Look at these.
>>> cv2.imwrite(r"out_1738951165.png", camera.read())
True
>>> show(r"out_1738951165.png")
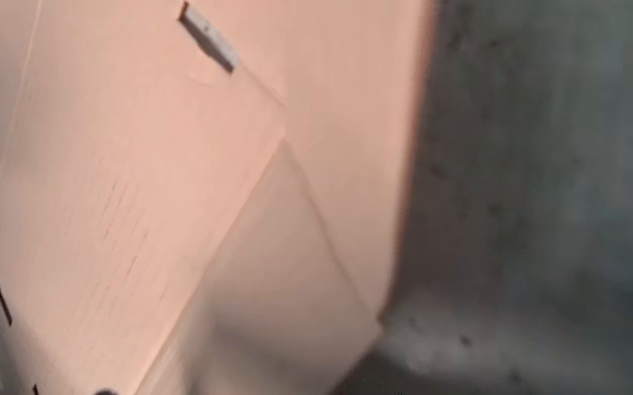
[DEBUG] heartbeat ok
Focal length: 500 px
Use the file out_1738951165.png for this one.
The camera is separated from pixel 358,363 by 0.089 m.
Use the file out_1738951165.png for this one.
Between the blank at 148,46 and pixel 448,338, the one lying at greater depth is the blank at 148,46.
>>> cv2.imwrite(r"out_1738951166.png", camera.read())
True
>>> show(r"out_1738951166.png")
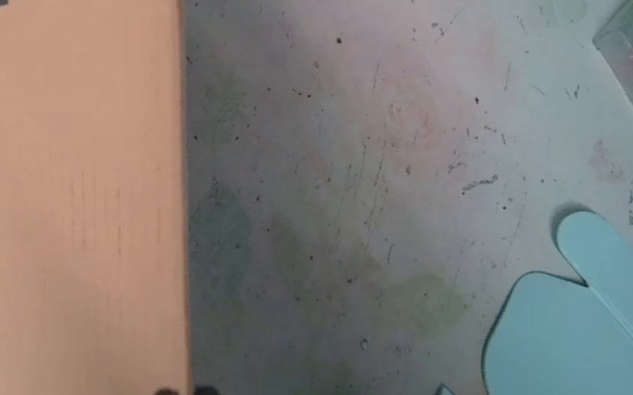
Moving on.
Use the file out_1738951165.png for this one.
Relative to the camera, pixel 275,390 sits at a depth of 0.095 m.
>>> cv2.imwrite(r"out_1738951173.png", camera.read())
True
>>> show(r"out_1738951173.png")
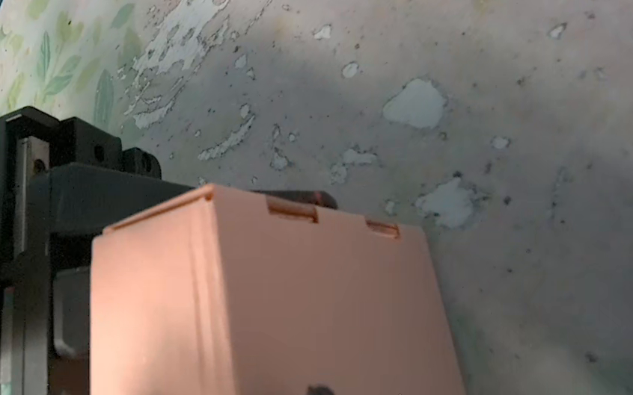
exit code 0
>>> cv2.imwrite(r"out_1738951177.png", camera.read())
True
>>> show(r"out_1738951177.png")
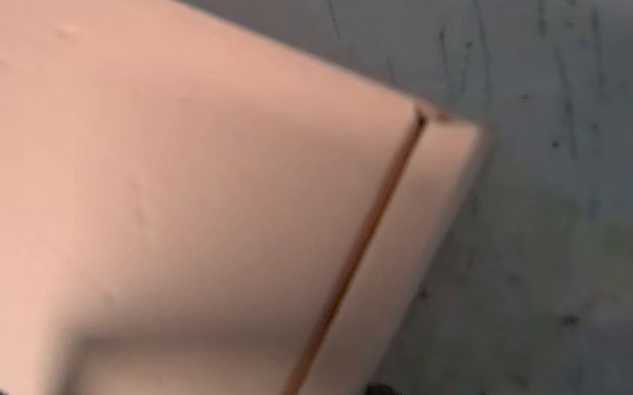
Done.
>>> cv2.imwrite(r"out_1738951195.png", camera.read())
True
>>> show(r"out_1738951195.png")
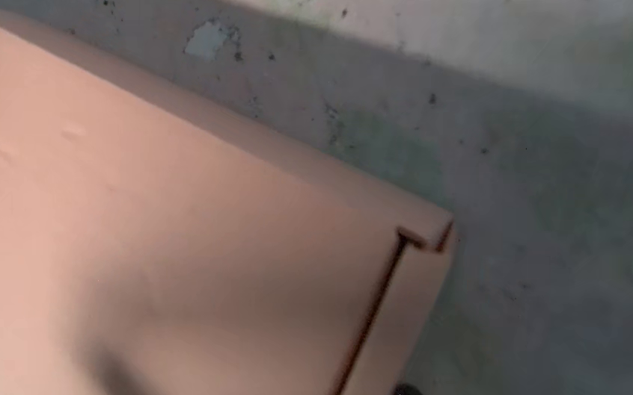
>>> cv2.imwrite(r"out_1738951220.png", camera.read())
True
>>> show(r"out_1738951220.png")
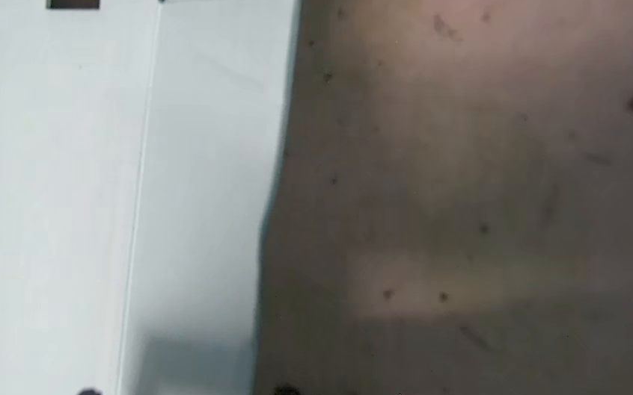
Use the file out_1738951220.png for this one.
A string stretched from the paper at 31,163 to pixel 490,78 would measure 0.104 m.
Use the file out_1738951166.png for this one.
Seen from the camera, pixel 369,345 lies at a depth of 0.274 m.
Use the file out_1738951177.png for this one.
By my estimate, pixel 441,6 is 0.111 m from the camera.
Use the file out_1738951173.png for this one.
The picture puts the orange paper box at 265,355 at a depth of 0.107 m.
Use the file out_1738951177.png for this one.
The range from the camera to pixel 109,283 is 0.096 m.
